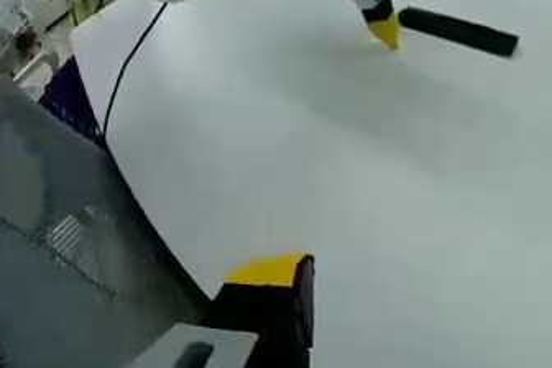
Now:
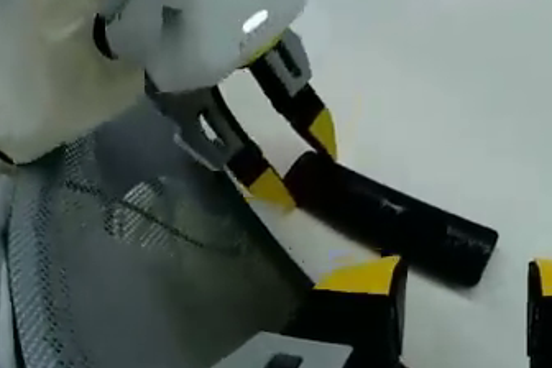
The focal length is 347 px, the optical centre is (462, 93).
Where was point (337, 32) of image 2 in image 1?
[245, 63]
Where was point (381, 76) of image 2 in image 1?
[284, 109]
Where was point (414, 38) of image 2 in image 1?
[317, 69]
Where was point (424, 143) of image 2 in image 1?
[324, 175]
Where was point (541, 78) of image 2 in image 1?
[438, 106]
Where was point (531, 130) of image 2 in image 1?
[427, 159]
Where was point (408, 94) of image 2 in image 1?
[309, 126]
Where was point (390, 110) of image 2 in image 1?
[291, 143]
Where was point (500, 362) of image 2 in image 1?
out of view
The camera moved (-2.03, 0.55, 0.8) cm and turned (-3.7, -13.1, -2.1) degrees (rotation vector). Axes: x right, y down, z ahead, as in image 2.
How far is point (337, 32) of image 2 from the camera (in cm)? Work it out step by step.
In image 1: (245, 63)
Lens distortion: too large to triangulate
Depth ≈ 37.6 cm
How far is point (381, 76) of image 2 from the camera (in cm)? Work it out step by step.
In image 1: (284, 109)
Lens distortion: too large to triangulate
Depth ≈ 31.7 cm
